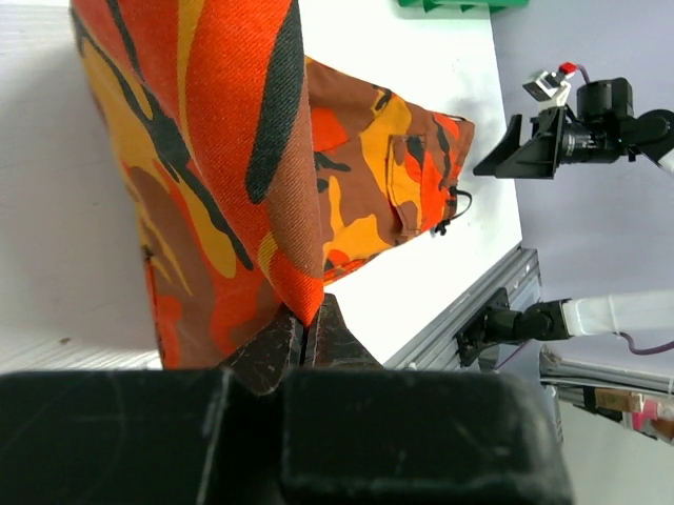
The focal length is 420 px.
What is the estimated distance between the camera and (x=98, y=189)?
30.8 cm

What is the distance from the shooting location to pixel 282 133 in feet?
0.31

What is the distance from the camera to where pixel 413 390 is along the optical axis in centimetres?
3.4

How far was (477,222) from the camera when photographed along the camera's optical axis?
0.76 m

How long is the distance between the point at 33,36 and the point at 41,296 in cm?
17.8

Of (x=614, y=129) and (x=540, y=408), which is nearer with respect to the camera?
(x=540, y=408)

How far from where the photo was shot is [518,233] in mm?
897

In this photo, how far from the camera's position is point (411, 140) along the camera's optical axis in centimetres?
52.5

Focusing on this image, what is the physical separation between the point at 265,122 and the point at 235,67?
0.01 metres

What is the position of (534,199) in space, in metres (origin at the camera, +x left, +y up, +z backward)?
(-0.450, 0.125, -0.900)

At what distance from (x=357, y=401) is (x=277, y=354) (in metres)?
0.06

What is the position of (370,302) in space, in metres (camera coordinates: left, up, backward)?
(-0.053, -0.060, -0.538)

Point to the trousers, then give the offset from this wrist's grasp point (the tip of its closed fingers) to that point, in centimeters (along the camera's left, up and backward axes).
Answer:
(221, 137), offset (1.9, 4.4, 5.5)

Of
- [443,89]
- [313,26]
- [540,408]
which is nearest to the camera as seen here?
[540,408]

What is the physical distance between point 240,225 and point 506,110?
90.8 cm

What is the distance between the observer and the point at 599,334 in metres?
0.63

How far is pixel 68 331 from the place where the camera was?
11.62 inches

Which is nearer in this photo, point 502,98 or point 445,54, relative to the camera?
point 445,54
